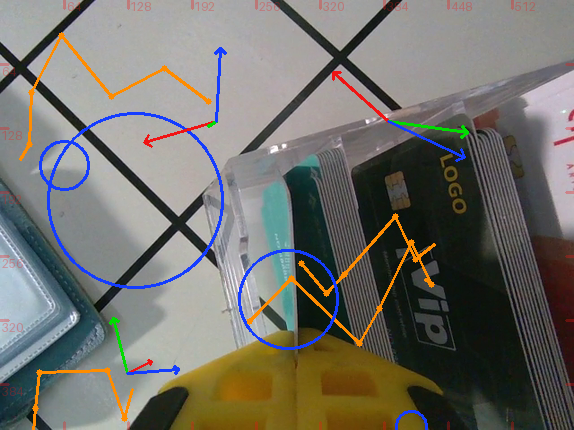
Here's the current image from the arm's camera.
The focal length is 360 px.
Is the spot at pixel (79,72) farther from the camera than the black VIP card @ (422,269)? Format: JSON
{"value": true}

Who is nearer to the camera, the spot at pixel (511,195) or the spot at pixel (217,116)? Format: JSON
{"value": "spot at pixel (511,195)"}

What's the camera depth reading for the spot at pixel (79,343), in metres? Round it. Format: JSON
{"value_m": 0.14}

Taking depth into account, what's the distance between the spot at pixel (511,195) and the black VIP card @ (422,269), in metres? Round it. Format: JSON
{"value_m": 0.03}

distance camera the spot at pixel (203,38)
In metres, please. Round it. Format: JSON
{"value_m": 0.15}

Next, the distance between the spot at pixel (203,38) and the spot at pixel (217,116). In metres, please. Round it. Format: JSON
{"value_m": 0.04}

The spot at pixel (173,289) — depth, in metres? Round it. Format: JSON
{"value_m": 0.15}

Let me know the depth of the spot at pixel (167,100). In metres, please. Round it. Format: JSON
{"value_m": 0.15}

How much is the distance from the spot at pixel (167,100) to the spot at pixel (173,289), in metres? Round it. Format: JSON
{"value_m": 0.08}

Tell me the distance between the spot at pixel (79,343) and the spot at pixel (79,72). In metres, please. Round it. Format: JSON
{"value_m": 0.12}

